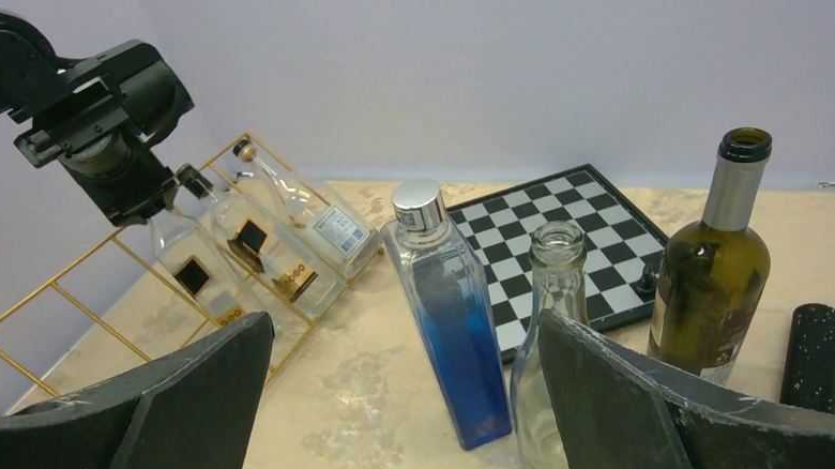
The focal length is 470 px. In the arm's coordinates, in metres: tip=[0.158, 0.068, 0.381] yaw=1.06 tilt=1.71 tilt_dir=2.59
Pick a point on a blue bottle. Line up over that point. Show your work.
Blue bottle: pixel (433, 257)
Where the gripper would land: below the picture
Gap right in the picture ≈ 0.000 m
Gap up in the picture ≈ 0.151 m
Picture right, in the arm's axes = (cos(yaw), sin(yaw)) = (cos(1.06), sin(1.06)) = (0.489, 0.872)
Picture up, in the arm's axes = (-sin(yaw), cos(yaw)) = (-0.872, 0.489)
Move = gap right × picture right + gap up × picture up = 0.000 × (0.489, 0.872) + 0.151 × (-0.872, 0.489) = (-0.132, 0.074) m
Target = tip + move = (0.158, 0.068) + (-0.132, 0.074) = (0.026, 0.142) m
Length of the move = √((-0.132)² + 0.074²) = 0.151 m
Already lined up (within 0.02 m)? 0.151 ≥ 0.02, so no
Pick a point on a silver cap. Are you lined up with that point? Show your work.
Silver cap: pixel (418, 200)
Where the gripper would land: below the picture
Gap right in the picture ≈ -0.001 m
Gap up in the picture ≈ 0.165 m
Picture right, in the arm's axes = (cos(yaw), sin(yaw)) = (cos(1.06), sin(1.06)) = (0.489, 0.872)
Picture up, in the arm's axes = (-sin(yaw), cos(yaw)) = (-0.872, 0.489)
Move = gap right × picture right + gap up × picture up = -0.001 × (0.489, 0.872) + 0.165 × (-0.872, 0.489) = (-0.144, 0.080) m
Target = tip + move = (0.158, 0.068) + (-0.144, 0.080) = (0.014, 0.148) m
Length of the move = √((-0.144)² + 0.080²) = 0.165 m
Lined up (within 0.02 m)? 0.165 ≥ 0.02, so no
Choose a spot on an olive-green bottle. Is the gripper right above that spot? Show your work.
Olive-green bottle: pixel (713, 270)
Where the gripper would land: below the picture
Gap right in the picture ≈ 0.200 m
Gap up in the picture ≈ 0.168 m
Picture right, in the arm's axes = (cos(yaw), sin(yaw)) = (cos(1.06), sin(1.06)) = (0.489, 0.872)
Picture up, in the arm's axes = (-sin(yaw), cos(yaw)) = (-0.872, 0.489)
Move = gap right × picture right + gap up × picture up = 0.200 × (0.489, 0.872) + 0.168 × (-0.872, 0.489) = (-0.049, 0.257) m
Target = tip + move = (0.158, 0.068) + (-0.049, 0.257) = (0.109, 0.325) m
Length of the move = √((-0.049)² + 0.257²) = 0.262 m
Lined up (within 0.02 m)? 0.262 ≥ 0.02, so no
